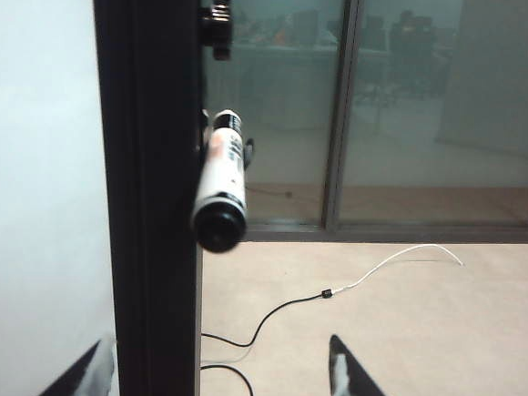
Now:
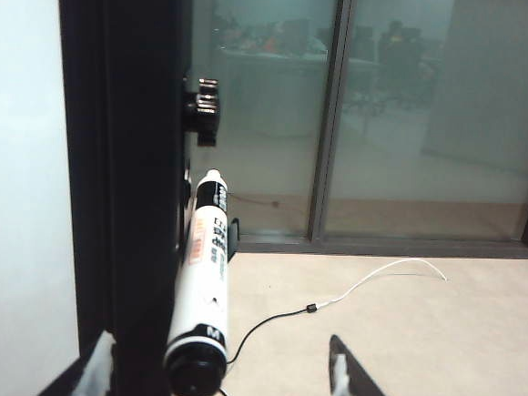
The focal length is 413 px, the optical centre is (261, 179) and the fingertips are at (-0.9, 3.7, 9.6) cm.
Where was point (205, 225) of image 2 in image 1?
[222, 138]
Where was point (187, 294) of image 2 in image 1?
[210, 176]
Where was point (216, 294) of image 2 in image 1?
[234, 178]
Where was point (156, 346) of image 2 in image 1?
[182, 243]
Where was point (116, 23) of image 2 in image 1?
out of view
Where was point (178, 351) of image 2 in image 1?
[204, 209]
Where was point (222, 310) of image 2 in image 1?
[240, 189]
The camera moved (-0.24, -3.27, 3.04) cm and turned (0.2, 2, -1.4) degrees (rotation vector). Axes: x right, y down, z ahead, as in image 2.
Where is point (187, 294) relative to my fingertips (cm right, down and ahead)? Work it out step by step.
In image 1: (210, 176)
Lens distortion: small
With the camera's turn undone = (210, 176) rotated by (-0.2, -2, 1.4) degrees = (195, 176)
Parallax in y = 176 - 294 = -118 px
Pixels from centre = 176 - 179 = -3 px
Depth = (focal length * move down - pixels from centre * move ahead) / parallax = (413 * (-3.27) - (-3) * 3.04) / (-118) = (-1350.51 - (-9.12)) / (-118) = -1341.39 / (-118) = 11.4 cm
Right of the camera = (x - centre x) * depth / focal length = (187 - 261) * 11.4 / 413 = -2.0 cm
Down from the camera = (y - centre y) * depth / focal length = (294 - 179) * 11.4 / 413 = 3.2 cm
From the fingertips = (right, down, depth) - fingertips = (-2.0, 3.2, 11.4) - (-0.9, 3.7, 9.6) = (-1.1, -0.5, 1.8) cm
Between the fingers? no
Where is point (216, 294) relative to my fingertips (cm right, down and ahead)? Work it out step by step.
In image 1: (234, 178)
Lens distortion: small
With the camera's turn undone = (234, 178) rotated by (-0.2, -2, 1.4) degrees = (219, 179)
Parallax in y = 179 - 294 = -115 px
Pixels from centre = 179 - 179 = 0 px
Depth = (focal length * move down - pixels from centre * move ahead) / parallax = (413 * (-3.27) - 0 * 3.04) / (-115) = (-1350.51 - 0) / (-115) = -1350.51 / (-115) = 11.7 cm
Right of the camera = (x - centre x) * depth / focal length = (216 - 261) * 11.7 / 413 = -1.3 cm
Down from the camera = (y - centre y) * depth / focal length = (294 - 179) * 11.7 / 413 = 3.3 cm
From the fingertips = (right, down, depth) - fingertips = (-1.3, 3.3, 11.7) - (-0.9, 3.7, 9.6) = (-0.4, -0.4, 2.1) cm
Between the fingers? no
